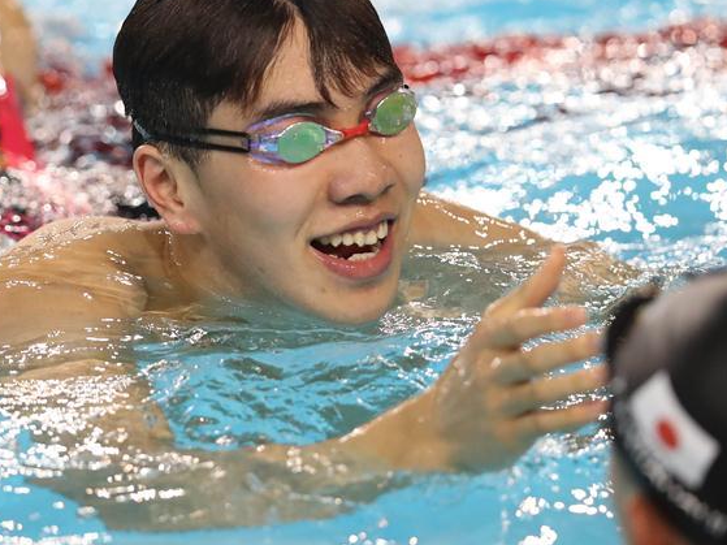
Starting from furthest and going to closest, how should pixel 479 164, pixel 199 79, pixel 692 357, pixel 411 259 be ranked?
pixel 479 164 > pixel 411 259 > pixel 199 79 > pixel 692 357

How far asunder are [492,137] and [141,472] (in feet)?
14.5

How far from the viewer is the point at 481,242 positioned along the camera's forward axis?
6.90 metres

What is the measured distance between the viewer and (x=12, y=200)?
782 centimetres

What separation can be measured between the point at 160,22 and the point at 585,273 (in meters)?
1.38

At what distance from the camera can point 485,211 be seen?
319 inches

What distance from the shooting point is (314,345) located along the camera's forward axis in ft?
18.8

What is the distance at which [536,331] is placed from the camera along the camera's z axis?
3.81 meters

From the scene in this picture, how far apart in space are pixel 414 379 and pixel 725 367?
104 inches

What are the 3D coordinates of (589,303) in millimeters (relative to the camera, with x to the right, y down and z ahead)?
(465, 64, 6293)

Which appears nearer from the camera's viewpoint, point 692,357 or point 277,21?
point 692,357

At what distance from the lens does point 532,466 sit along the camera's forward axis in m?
4.96

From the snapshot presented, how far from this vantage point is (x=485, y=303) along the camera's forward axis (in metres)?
6.37

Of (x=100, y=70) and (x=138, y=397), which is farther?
(x=100, y=70)

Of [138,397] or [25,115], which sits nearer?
[138,397]

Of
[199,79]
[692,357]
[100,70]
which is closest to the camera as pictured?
[692,357]

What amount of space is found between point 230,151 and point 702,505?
261 centimetres

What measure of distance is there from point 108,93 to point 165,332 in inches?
181

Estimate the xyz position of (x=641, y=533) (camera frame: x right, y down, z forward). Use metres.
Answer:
(0.28, 0.27, 3.13)

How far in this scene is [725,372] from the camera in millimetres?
2865

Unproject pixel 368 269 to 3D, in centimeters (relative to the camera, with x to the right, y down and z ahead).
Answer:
(1, 0, 556)

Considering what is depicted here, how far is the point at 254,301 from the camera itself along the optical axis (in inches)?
233

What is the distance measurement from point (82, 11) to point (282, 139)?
7779mm
